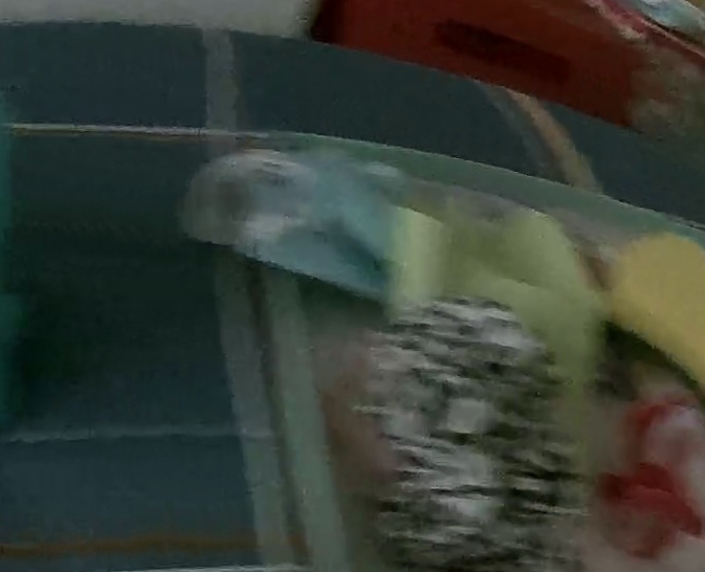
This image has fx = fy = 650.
**what's the real distance point (210, 307) to point (468, 3)
[cm]**
44.5

**Is point (335, 106) more remote from the camera than point (611, 4)?**
no

**Which of these two is further from the camera: point (468, 3), point (210, 307)?**
point (468, 3)

**Please tell me the depth of point (348, 213) as seen from the camera. [cm]**
21.8

